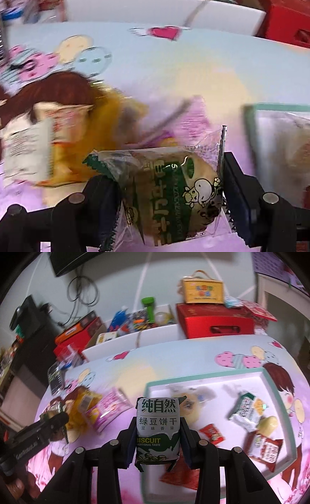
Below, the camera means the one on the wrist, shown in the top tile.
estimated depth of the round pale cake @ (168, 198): 3.8 in
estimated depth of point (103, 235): 3.1 in
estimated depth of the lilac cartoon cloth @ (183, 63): 12.4 in
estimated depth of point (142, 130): 10.1 in
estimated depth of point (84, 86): 11.0 in
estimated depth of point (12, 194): 7.9 in
